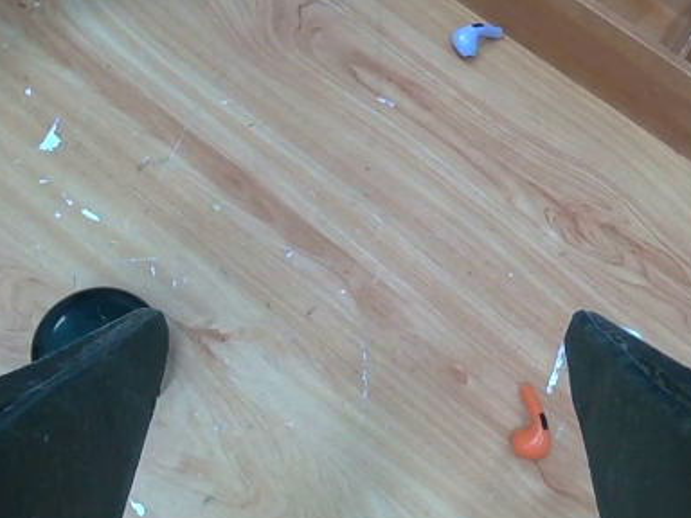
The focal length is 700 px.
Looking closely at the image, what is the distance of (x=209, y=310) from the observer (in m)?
0.305

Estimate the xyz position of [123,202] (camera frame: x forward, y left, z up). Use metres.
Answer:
(0.318, 0.099, 0.025)

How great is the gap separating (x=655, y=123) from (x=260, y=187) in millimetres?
215

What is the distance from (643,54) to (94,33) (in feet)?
0.894

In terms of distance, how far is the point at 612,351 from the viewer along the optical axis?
4.67 inches

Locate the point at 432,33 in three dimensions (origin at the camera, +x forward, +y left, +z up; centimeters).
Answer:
(37.7, -4.8, 12.4)

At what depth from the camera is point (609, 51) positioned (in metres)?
0.350

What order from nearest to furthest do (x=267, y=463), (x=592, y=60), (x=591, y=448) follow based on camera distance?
(x=591, y=448) → (x=267, y=463) → (x=592, y=60)

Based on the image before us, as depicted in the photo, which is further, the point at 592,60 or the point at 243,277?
the point at 592,60

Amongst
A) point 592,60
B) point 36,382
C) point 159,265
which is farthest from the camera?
point 592,60

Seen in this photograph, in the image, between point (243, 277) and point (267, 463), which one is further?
point (243, 277)

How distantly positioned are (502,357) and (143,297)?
6.30 inches

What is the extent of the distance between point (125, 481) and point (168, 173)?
0.213 metres

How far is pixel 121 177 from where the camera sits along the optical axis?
32.2 cm

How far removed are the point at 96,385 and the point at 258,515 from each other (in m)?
0.177

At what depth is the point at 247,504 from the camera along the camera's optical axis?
0.279 m

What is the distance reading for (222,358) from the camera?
0.980ft

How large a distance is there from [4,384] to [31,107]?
10.21 inches

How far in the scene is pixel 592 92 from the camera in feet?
1.239

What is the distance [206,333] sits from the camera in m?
0.302

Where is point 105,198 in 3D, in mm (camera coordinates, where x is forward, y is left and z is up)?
(317, 106, 27)

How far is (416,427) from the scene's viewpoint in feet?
0.981
